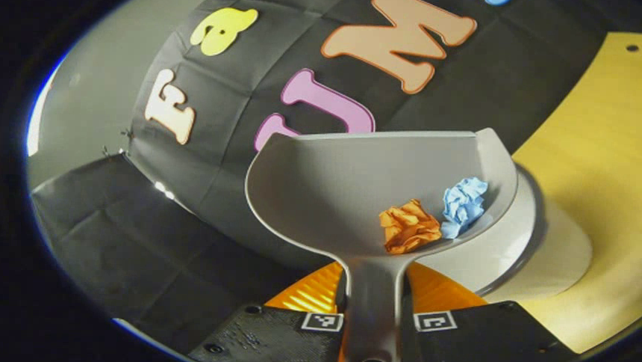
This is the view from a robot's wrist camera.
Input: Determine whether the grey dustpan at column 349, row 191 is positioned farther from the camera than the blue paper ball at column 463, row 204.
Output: yes
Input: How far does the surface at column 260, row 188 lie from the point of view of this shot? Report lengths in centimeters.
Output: It's roughly 17.3 centimeters from the lens.
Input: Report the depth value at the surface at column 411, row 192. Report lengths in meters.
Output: It's about 0.159 meters away.
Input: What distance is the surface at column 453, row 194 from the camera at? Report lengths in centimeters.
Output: 14.7 centimeters or so.
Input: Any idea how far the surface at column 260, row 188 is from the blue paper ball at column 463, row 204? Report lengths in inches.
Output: The distance is about 5.8 inches.
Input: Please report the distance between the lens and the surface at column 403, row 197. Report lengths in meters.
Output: It's roughly 0.159 meters from the lens.
